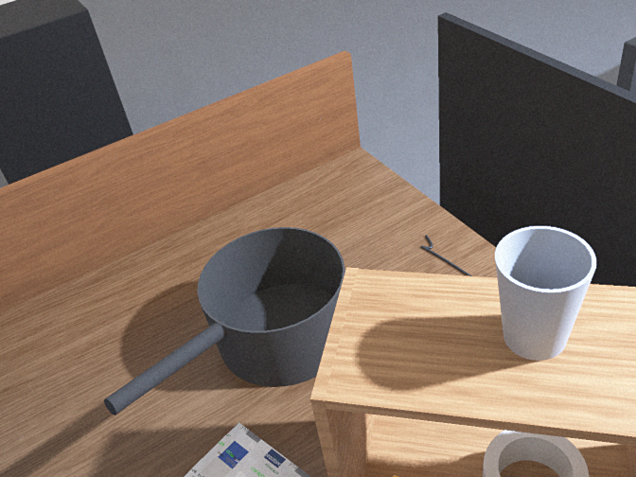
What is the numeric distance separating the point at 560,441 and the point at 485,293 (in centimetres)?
22.3

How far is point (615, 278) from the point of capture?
1142mm

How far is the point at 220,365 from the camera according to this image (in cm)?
93.8

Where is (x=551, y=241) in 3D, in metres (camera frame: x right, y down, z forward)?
(0.191, 0.003, 0.544)

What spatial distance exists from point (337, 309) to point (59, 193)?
61.1 centimetres

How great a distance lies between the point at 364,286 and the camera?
648 mm

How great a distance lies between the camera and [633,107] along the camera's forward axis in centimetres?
95.4

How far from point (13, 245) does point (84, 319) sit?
16.3cm

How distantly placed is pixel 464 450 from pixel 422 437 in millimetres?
51

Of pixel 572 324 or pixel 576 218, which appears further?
pixel 576 218

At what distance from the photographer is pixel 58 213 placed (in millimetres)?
1064

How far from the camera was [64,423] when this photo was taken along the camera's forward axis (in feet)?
2.947

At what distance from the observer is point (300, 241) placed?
975 mm

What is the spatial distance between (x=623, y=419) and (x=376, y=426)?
0.364 m

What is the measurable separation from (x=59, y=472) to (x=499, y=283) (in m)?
0.622

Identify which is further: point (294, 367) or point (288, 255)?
point (288, 255)

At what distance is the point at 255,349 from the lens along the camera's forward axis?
33.35 inches

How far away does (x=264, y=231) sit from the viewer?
3.182ft

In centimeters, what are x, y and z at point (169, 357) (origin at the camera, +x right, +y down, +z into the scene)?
(-17.5, 14.1, 79.1)

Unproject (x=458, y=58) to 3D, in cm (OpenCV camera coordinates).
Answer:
(26.4, -33.9, 125.2)

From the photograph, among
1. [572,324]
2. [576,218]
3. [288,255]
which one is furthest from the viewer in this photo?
[576,218]

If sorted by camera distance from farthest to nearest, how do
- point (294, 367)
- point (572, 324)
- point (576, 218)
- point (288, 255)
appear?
point (576, 218) > point (288, 255) > point (294, 367) > point (572, 324)
